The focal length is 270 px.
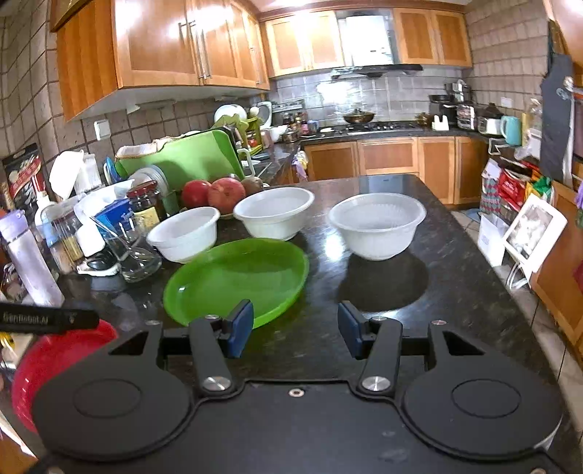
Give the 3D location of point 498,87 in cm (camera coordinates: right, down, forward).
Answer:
(170.7, -130.4, 157.8)

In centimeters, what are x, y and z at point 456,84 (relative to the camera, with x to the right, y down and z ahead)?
(161.1, -158.3, 209.8)

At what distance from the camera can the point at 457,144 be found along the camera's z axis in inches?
81.55

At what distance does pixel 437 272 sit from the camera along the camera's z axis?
0.28 metres

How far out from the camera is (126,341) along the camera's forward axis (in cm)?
7.0

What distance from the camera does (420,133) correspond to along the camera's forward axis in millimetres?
2115

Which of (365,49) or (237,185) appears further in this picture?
(365,49)

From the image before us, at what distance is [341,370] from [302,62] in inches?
105.10

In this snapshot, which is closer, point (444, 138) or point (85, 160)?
point (85, 160)

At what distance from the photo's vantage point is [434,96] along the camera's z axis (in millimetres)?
2292

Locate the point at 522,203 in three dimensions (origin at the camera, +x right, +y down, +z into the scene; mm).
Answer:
(1487, -243, 1346)

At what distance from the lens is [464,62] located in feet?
6.12

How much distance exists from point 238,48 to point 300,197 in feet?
5.48

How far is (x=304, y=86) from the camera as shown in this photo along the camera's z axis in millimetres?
2559

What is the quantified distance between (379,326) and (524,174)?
76.65 inches

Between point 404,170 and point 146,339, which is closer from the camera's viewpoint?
point 146,339

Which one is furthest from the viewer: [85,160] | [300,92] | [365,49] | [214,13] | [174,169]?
[300,92]

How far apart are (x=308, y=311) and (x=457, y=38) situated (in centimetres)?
294.1

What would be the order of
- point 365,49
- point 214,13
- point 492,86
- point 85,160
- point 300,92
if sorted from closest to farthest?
point 85,160 → point 214,13 → point 492,86 → point 365,49 → point 300,92

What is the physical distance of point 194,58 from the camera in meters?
0.97

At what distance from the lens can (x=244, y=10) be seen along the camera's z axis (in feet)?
5.07

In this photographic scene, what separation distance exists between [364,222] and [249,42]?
81.52 inches

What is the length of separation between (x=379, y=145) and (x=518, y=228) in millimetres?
1451
